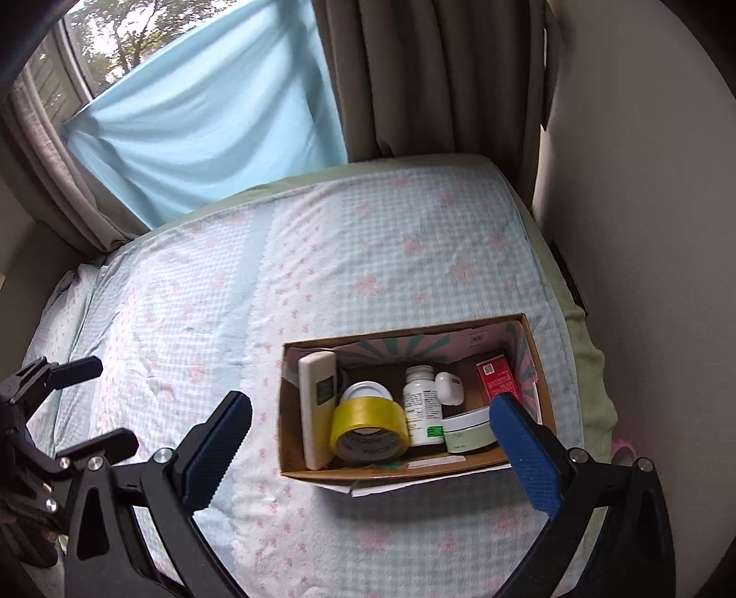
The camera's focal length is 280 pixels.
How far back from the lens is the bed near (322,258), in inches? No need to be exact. Depth: 22 in.
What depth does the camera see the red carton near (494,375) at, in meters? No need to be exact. The red carton near (494,375) sits about 0.34 m away.
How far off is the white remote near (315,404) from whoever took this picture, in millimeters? 318 mm.
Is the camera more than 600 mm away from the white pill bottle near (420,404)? no
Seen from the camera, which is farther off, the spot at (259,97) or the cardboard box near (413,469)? I'd go with the spot at (259,97).
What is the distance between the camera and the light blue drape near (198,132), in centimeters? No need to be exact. 73 cm.
